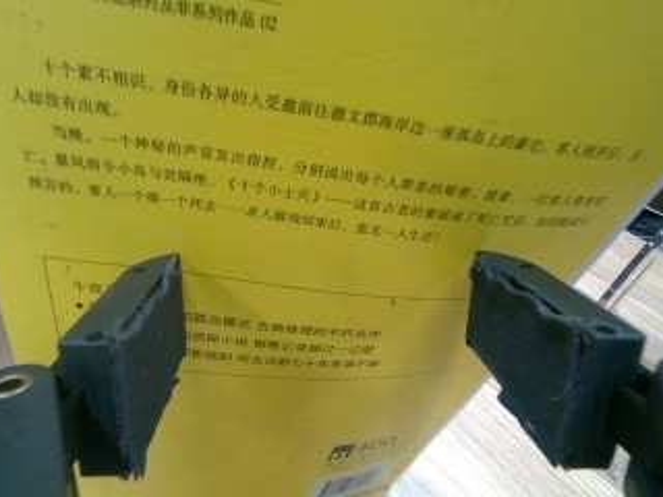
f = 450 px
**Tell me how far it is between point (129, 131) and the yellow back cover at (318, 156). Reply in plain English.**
Roughly 39mm in a straight line.

